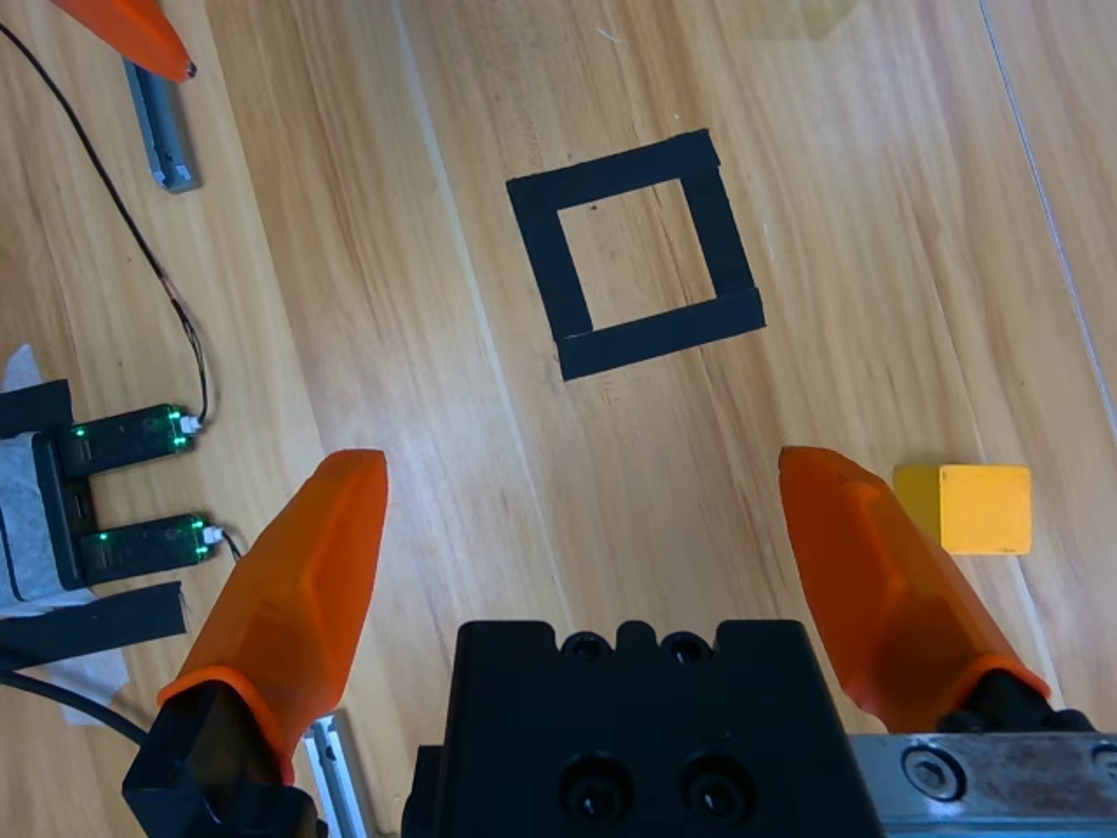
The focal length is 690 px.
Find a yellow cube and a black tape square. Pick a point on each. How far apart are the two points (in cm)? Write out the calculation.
Yellow cube: pixel (986, 507), depth ≈ 29.1 cm
Black tape square: pixel (664, 337), depth ≈ 33.1 cm
Difference in the image plane ≈ 15.4 cm
Depth difference = 33.1 - 29.1 = 4.0 cm
Straight-line distance = sqrt(difference in the image plane^2 + depth difference^2) = sqrt(15.4^2 + 4.0^2) = 15.9 cm
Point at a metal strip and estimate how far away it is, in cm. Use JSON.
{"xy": [159, 131], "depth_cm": 31.4}
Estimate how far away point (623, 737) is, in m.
0.069
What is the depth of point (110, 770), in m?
0.313
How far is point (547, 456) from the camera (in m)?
0.327
